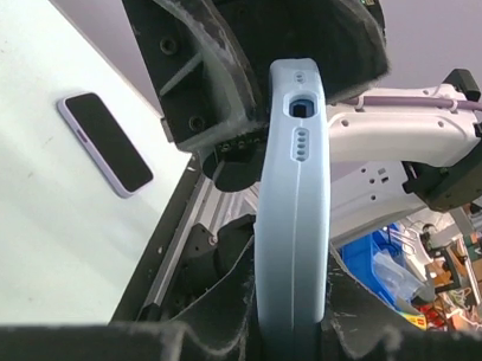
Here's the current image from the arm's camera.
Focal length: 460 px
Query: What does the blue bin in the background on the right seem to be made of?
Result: Plastic
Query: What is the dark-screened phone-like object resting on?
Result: A white tabletop
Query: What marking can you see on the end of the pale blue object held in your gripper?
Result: It has a dark rectangular port-like opening with rows of small holes on either side.
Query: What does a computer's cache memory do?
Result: It stores frequently used data close to the processor so it can be accessed more quickly.
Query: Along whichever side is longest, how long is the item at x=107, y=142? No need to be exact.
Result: ~146 mm.
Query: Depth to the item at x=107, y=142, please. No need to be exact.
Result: ~621 mm.
